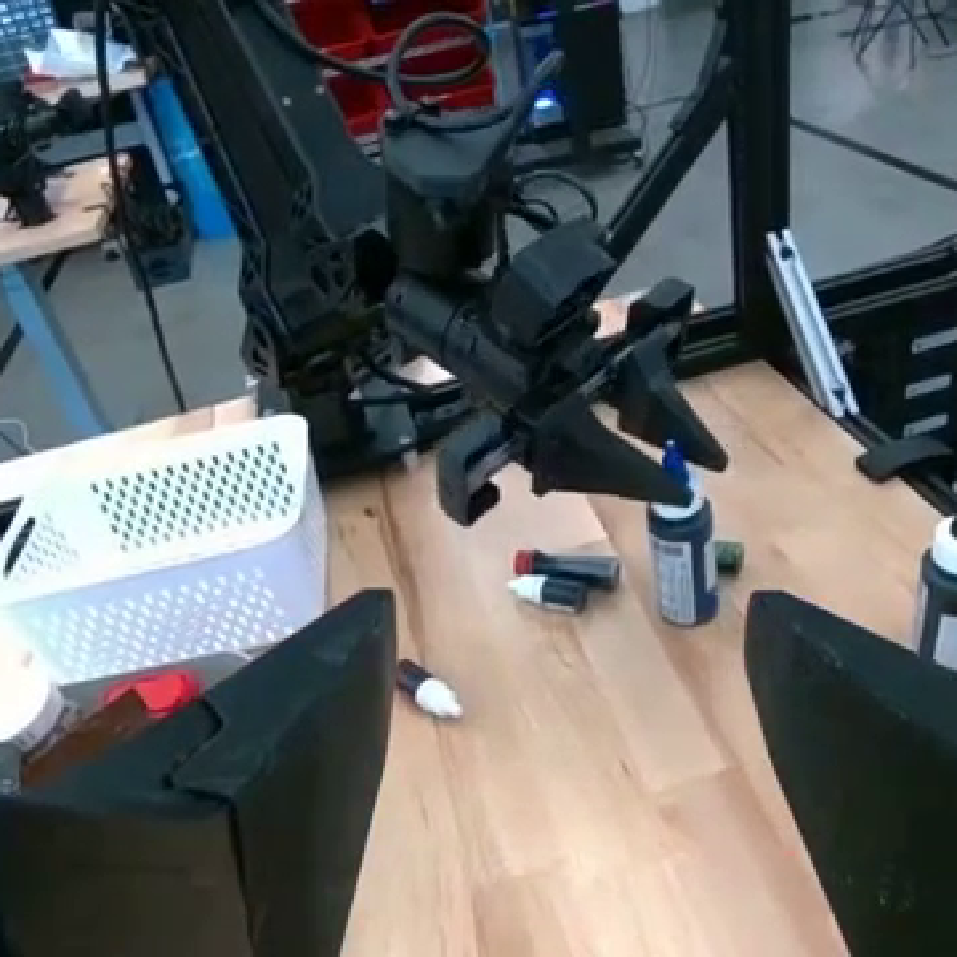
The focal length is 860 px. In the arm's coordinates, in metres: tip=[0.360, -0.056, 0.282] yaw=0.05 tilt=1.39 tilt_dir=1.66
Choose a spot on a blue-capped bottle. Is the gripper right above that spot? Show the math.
Blue-capped bottle: at (679, 522)
Where the gripper would land: below the picture
Error right in the picture ~ 0.050 m
Error up in the picture ~ 0.296 m
Picture right, in the arm's axes = (cos(yaw), sin(yaw)) = (cos(0.05), sin(0.05)) = (0.999, 0.050)
Picture up, in the arm's axes = (-sin(yaw), cos(yaw)) = (-0.050, 0.999)
Move = error right * picture right + error up * picture up = 0.050 * (0.999, 0.050) + 0.296 * (-0.050, 0.999) = (0.035, 0.298) m
Goal = tip + move = (0.360, -0.056) + (0.035, 0.298) = (0.395, 0.242) m
Length of the move = sqrt(0.035**2 + 0.298**2) = 0.300 m
Lined up (within 0.02 m)? 0.300 >= 0.02, so no
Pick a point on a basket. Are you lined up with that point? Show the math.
Basket: at (147, 602)
Where the gripper would land: below the picture
Error right in the picture ~ -0.254 m
Error up in the picture ~ 0.307 m
Picture right, in the arm's axes = (cos(yaw), sin(yaw)) = (cos(0.05), sin(0.05)) = (0.999, 0.050)
Picture up, in the arm's axes = (-sin(yaw), cos(yaw)) = (-0.050, 0.999)
Move = error right * picture right + error up * picture up = -0.254 * (0.999, 0.050) + 0.307 * (-0.050, 0.999) = (-0.269, 0.294) m
Goal = tip + move = (0.360, -0.056) + (-0.269, 0.294) = (0.091, 0.238) m
Length of the move = sqrt((-0.269)**2 + 0.294**2) = 0.398 m
Lined up (within 0.02 m)? 0.398 >= 0.02, so no
